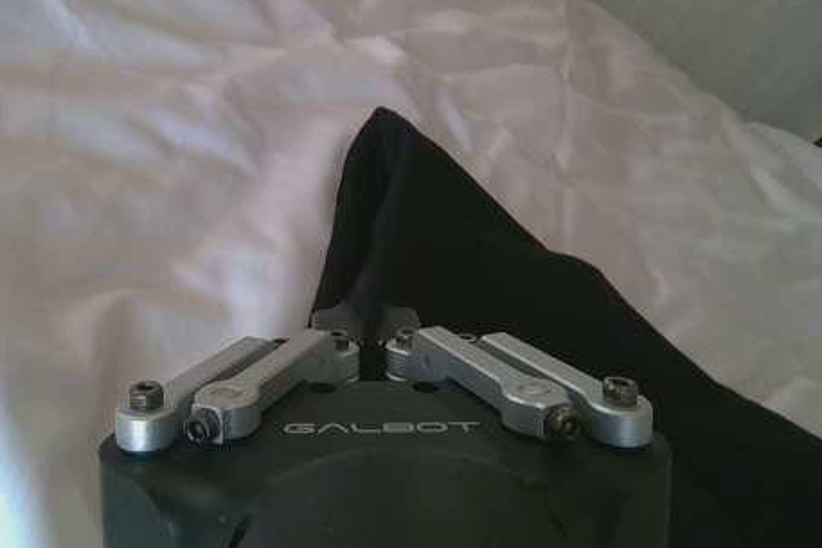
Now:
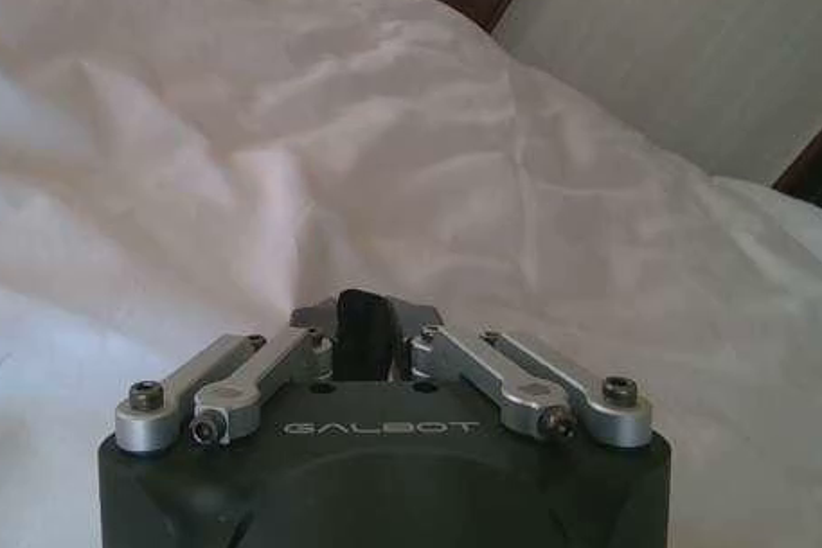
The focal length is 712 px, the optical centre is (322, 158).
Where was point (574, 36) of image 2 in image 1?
out of view
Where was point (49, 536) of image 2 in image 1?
[288, 222]
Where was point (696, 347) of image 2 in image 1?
[691, 233]
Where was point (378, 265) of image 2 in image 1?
[458, 126]
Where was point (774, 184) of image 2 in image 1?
[815, 141]
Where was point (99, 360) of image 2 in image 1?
[301, 144]
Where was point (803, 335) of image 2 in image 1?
[788, 247]
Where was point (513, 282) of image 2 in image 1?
[552, 160]
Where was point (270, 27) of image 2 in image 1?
out of view
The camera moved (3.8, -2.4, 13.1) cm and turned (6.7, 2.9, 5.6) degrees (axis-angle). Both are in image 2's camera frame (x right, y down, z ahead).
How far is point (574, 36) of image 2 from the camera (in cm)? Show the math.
Match in image 1: out of view, so can't triangulate
Depth ≈ 331.2 cm
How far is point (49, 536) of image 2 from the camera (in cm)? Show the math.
Match in image 1: (288, 222)
Lens distortion: small
With the camera's turn undone = (288, 222) rotated by (-6.7, -2.9, -5.6) degrees = (262, 312)
Parallax in y = 312 - 536 = -224 px
Pixels from centre = 312 - 158 = 154 px
Depth = (focal length * move down - pixels from centre * move ahead) / parallax = (712 * (-2.4) - 154 * 13.1) / (-224) = (-1708.8 - 2017.4) / (-224) = -3726.2 / (-224) = 16.6 cm
